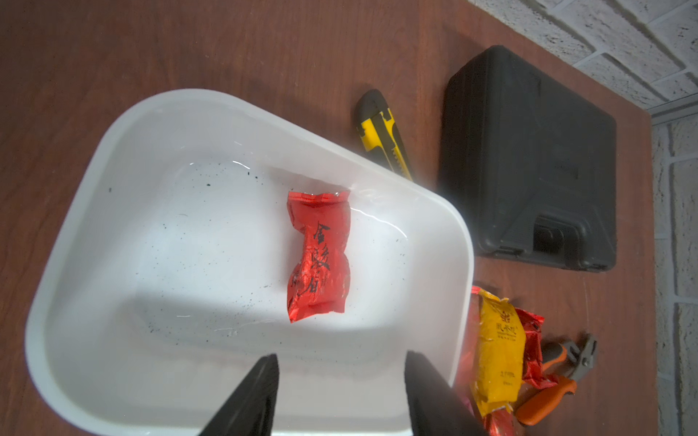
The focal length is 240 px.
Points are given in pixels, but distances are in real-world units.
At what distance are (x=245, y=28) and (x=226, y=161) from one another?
0.11 m

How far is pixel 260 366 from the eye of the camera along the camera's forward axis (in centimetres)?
8.4

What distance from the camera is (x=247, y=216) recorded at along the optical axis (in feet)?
0.66

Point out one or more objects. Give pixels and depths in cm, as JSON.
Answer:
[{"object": "yellow knife", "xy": [381, 132], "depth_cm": 23.2}, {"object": "white storage box", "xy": [113, 189], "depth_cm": 12.5}]

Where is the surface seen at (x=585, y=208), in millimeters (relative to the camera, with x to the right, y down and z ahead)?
(268, -16, 271)

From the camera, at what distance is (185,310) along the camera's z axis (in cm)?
17.9

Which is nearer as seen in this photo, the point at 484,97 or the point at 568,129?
the point at 484,97

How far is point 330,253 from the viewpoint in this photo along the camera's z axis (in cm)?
18.2

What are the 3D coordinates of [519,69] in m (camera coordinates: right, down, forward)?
(0.173, -0.142, 0.240)

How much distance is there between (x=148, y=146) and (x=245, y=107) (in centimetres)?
6.0

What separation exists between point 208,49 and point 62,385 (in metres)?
0.22

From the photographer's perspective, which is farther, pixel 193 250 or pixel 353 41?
pixel 353 41

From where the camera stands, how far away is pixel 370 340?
232 millimetres

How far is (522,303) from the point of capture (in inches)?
12.67

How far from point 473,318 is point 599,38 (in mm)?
462

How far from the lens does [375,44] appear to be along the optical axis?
258 millimetres

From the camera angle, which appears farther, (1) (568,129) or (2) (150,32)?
(1) (568,129)

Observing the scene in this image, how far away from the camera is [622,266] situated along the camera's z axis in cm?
43.0
